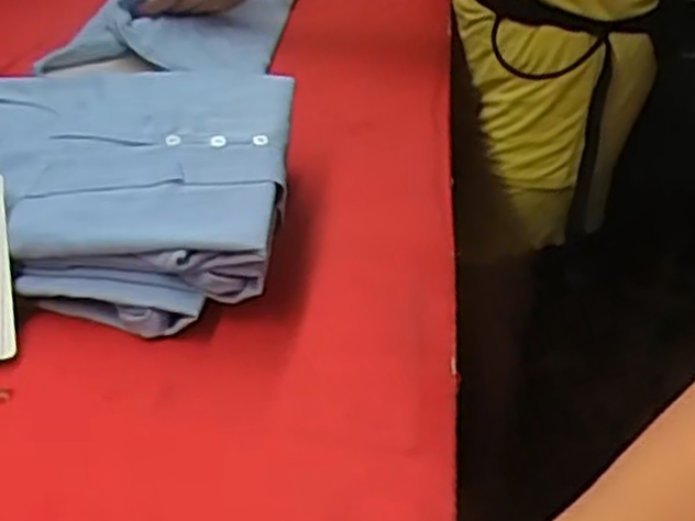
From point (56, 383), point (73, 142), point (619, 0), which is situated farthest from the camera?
point (619, 0)

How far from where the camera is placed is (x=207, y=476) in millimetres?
458

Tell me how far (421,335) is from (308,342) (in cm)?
7.6

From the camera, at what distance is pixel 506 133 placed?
1.110m

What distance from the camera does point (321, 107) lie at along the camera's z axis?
102.1cm

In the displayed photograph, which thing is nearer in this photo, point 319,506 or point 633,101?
point 319,506

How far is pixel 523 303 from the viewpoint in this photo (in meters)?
1.684

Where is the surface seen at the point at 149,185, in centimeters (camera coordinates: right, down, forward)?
(-12.8, -4.9, 55.7)

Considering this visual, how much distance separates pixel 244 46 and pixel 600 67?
430mm

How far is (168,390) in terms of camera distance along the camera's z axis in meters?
0.497

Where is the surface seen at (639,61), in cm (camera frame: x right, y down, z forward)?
(35.0, -24.0, 108.2)

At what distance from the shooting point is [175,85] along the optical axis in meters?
0.643

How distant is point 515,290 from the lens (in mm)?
1645

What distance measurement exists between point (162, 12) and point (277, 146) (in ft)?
1.315

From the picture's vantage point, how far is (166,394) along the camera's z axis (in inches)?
19.46

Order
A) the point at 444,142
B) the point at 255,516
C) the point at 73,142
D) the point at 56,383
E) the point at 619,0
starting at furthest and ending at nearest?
1. the point at 619,0
2. the point at 444,142
3. the point at 73,142
4. the point at 56,383
5. the point at 255,516

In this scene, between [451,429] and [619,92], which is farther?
[619,92]

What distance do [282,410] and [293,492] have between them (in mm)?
58

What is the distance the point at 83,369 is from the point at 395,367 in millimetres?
193

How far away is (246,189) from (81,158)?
0.117m

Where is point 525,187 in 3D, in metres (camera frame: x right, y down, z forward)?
(0.222, -0.092, 1.117)

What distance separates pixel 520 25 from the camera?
1052mm

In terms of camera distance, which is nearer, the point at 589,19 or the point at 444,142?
the point at 444,142
